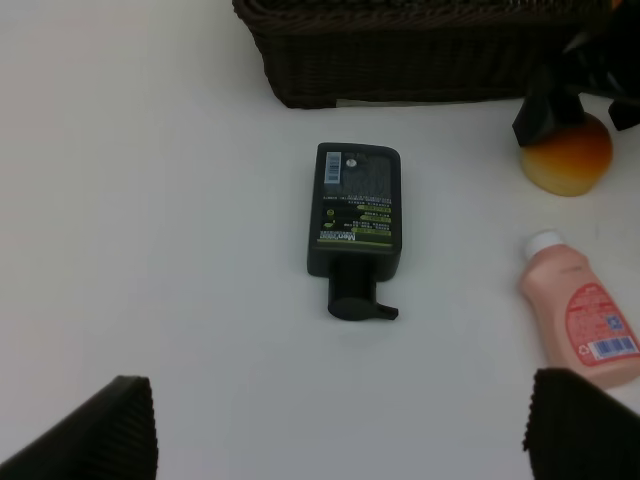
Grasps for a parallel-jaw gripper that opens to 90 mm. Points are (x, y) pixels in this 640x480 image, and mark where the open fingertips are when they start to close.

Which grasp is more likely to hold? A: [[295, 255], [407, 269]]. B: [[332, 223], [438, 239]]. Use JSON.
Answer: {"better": "A", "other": "finger_hits_object"}

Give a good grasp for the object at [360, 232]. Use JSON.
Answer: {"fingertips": [[294, 230], [410, 240]]}

